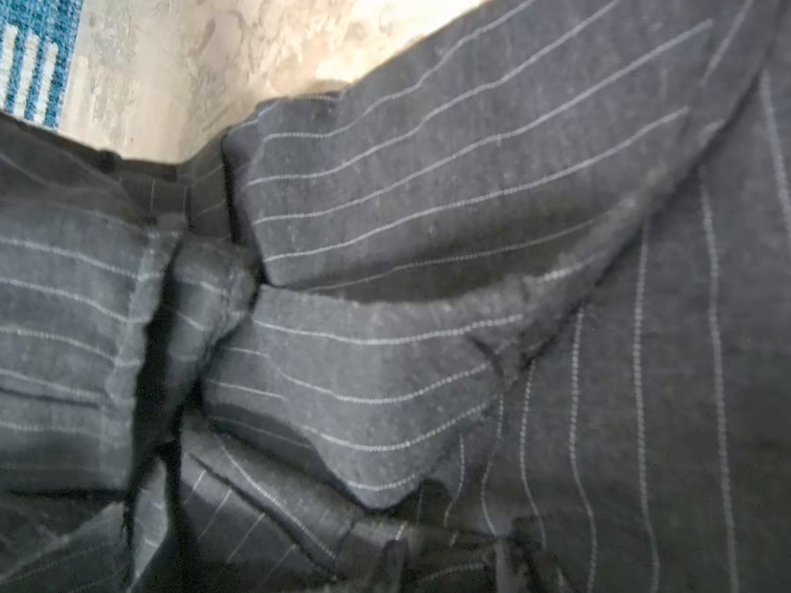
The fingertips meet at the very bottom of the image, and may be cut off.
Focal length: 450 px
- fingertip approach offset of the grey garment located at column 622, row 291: 15 mm.
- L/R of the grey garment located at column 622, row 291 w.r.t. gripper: Right.
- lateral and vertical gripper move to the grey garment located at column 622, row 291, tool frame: Right 33 mm; up 53 mm.
